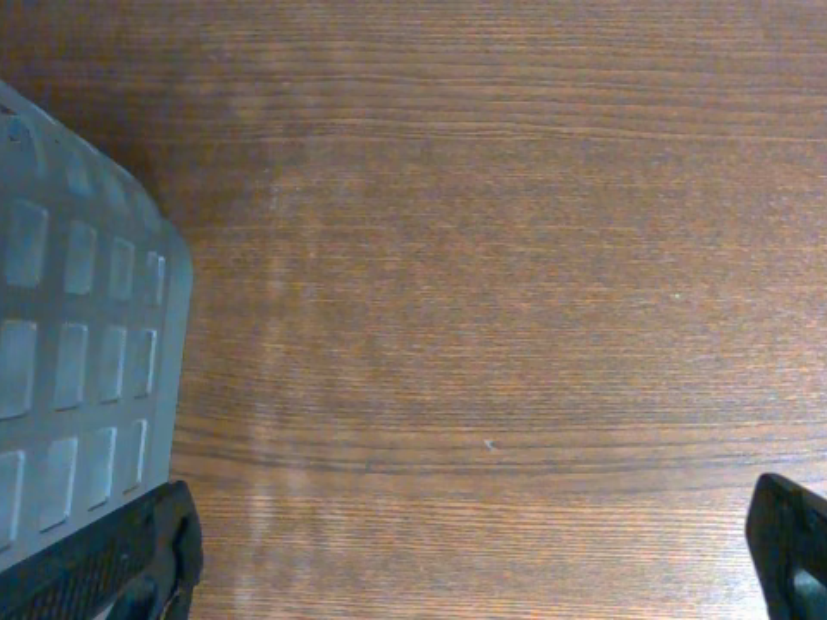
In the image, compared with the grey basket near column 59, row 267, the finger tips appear lower.
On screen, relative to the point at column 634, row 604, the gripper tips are higher.
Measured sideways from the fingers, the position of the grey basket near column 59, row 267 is 12.7 cm to the left.
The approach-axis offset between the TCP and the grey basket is 8.7 cm.
